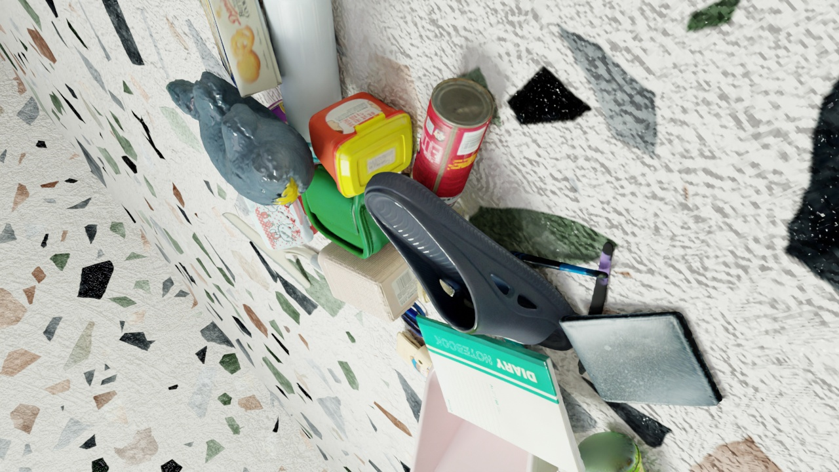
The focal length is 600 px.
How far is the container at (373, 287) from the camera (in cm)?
79.4
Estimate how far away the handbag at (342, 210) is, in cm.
74.5
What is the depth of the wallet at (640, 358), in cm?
53.8
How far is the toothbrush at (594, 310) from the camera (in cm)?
56.1
